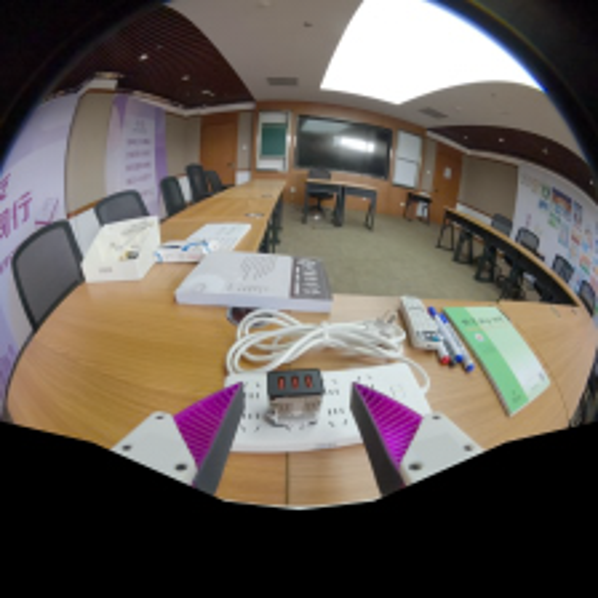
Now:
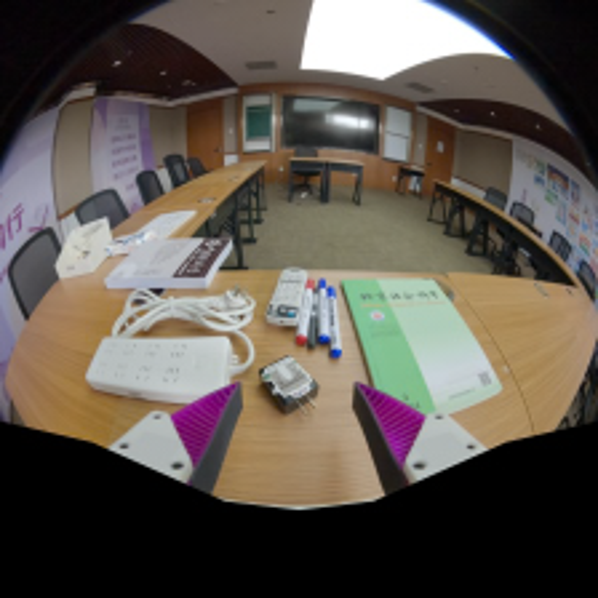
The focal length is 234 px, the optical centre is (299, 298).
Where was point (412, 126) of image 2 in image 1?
[421, 152]
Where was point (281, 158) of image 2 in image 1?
[294, 179]
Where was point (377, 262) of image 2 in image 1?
[397, 288]
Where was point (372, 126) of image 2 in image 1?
[383, 151]
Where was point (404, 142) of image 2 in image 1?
[413, 168]
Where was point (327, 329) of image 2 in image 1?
[458, 350]
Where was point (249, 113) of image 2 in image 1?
[264, 130]
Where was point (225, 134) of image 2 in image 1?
[239, 150]
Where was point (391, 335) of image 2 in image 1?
[492, 351]
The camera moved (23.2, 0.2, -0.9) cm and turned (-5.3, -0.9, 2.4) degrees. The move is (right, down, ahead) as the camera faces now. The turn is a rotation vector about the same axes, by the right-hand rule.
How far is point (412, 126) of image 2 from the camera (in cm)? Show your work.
In image 1: (421, 152)
Lens distortion: too large to triangulate
Estimated depth ≈ 402.4 cm
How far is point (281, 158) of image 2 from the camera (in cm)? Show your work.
In image 1: (294, 179)
Lens distortion: too large to triangulate
Estimated depth ≈ 465.2 cm
